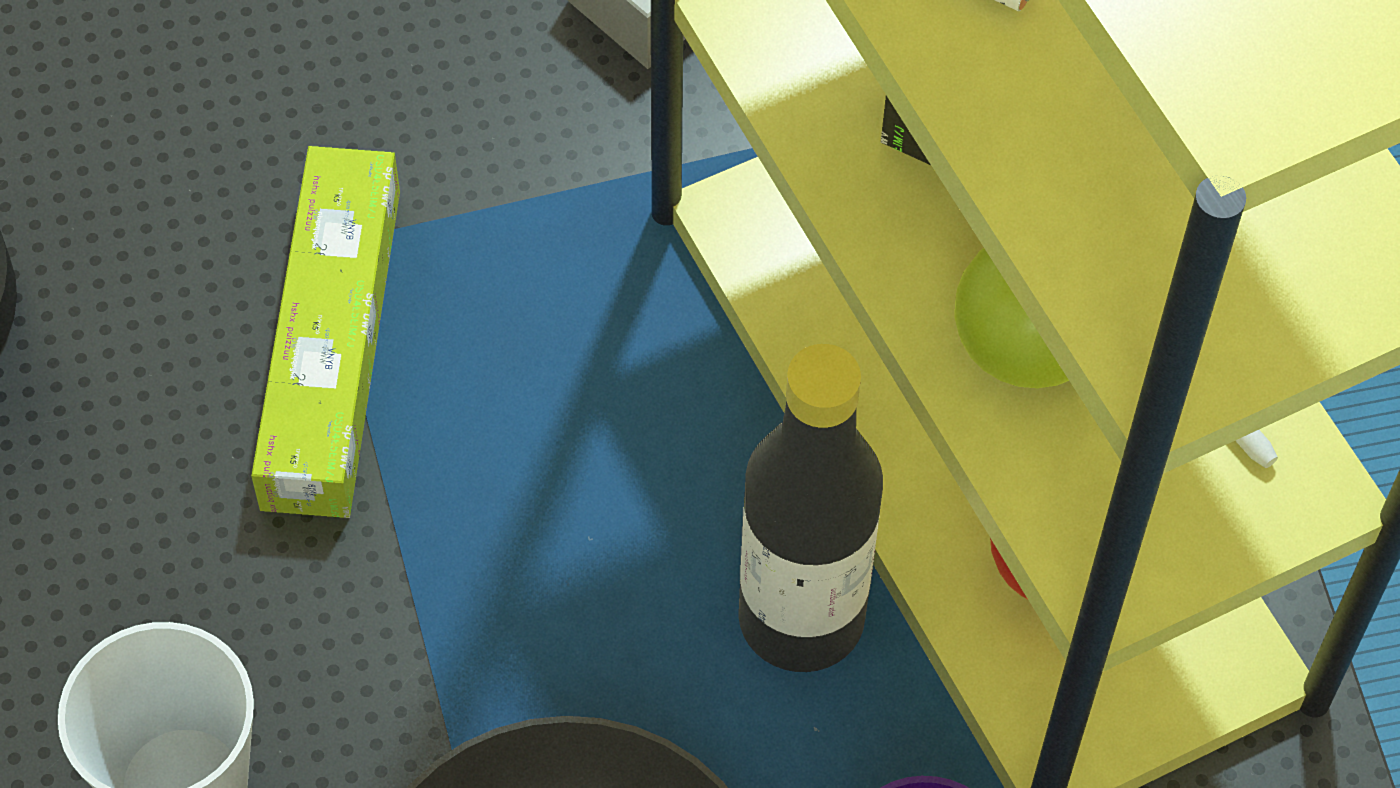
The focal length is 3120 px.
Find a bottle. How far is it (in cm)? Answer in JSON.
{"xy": [810, 520], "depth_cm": 133.4}
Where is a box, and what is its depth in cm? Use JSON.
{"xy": [327, 333], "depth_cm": 150.7}
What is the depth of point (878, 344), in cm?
133.9
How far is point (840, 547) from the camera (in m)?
1.352
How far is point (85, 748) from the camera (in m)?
1.378
